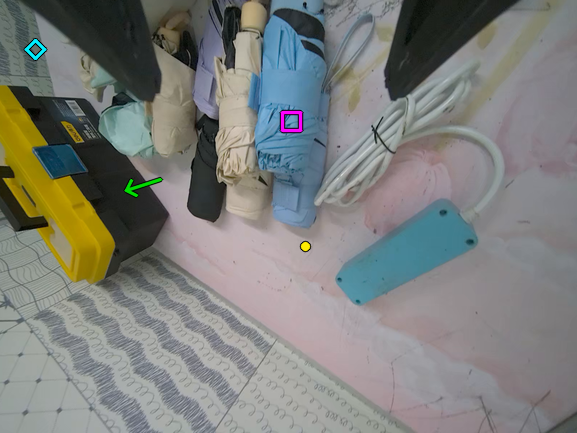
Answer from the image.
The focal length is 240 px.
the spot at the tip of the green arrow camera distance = 48.4 cm
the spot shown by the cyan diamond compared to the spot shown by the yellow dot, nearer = the spot shown by the yellow dot
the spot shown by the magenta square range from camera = 24.5 cm
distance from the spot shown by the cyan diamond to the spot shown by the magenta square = 83.0 cm
